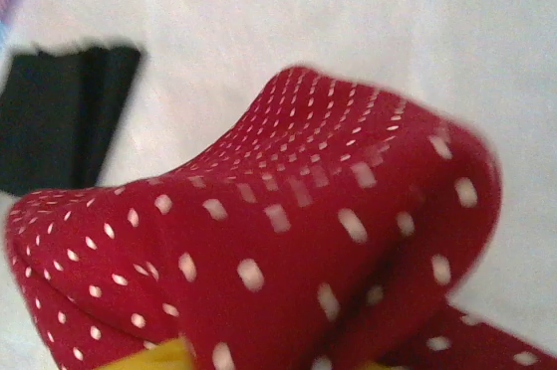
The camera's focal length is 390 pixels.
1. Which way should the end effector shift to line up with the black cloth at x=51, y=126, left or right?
Left
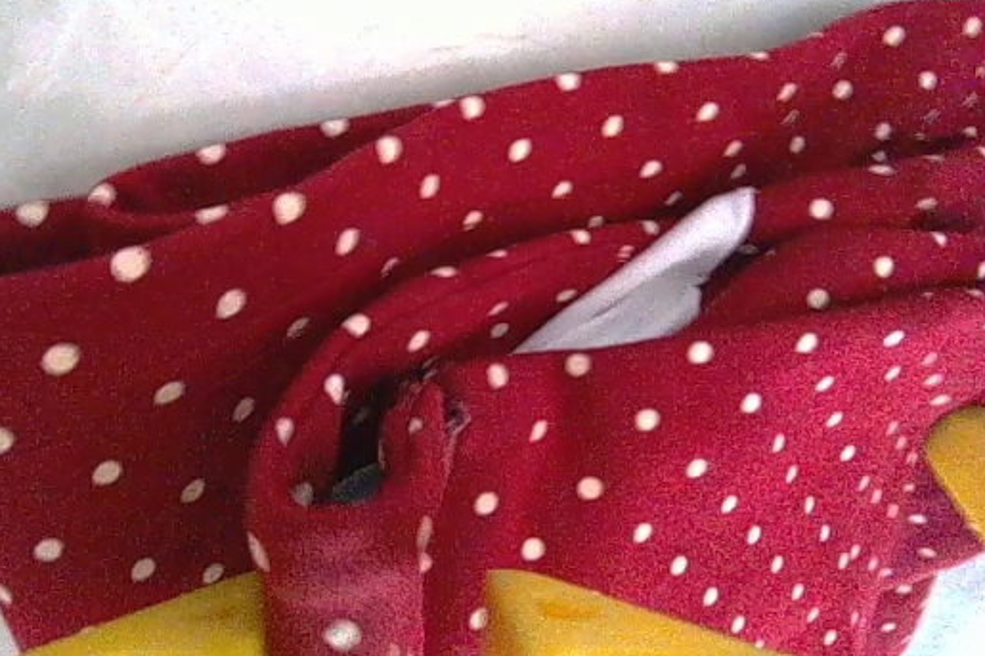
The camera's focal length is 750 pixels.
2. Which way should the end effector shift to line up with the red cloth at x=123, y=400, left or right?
Left
